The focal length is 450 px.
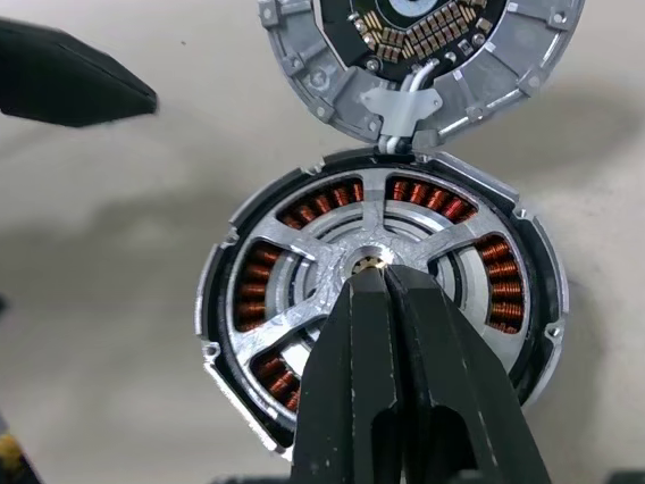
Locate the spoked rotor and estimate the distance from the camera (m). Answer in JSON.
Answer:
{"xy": [334, 266], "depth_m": 0.114}

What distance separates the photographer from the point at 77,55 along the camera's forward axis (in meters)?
0.13

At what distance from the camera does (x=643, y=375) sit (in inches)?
4.69

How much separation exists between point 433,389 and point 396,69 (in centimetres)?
10.2

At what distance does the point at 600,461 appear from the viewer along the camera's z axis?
0.362 ft

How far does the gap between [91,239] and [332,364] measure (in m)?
0.15

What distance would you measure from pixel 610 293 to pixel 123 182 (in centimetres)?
19.1

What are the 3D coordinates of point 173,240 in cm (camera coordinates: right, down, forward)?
(-5.7, -0.1, 17.2)

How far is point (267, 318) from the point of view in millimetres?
115

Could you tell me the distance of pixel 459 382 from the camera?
6.3cm

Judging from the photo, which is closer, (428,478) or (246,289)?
(428,478)

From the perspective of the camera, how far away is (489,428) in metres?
0.06

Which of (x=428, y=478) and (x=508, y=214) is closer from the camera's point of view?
(x=428, y=478)

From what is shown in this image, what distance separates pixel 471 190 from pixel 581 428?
0.228 ft

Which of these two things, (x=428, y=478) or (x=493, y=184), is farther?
(x=493, y=184)

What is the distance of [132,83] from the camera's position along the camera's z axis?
136 mm

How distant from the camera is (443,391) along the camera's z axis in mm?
62

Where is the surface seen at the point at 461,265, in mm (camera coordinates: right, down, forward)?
(35, 6, 111)
